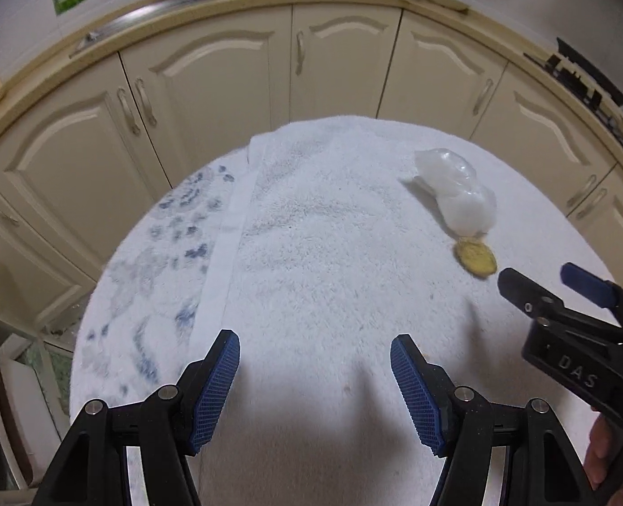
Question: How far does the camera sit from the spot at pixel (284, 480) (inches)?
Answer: The depth is 5.0 inches.

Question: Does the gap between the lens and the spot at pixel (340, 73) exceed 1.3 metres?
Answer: No.

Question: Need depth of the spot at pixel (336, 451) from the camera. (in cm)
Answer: The spot at pixel (336, 451) sits about 13.8 centimetres away.

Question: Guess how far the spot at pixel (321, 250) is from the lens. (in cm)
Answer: The spot at pixel (321, 250) sits about 20.6 centimetres away.

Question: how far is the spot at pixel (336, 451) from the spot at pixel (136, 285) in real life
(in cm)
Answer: Somewhere around 18.3 centimetres.

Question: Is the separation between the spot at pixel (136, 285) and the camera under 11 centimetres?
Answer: No.

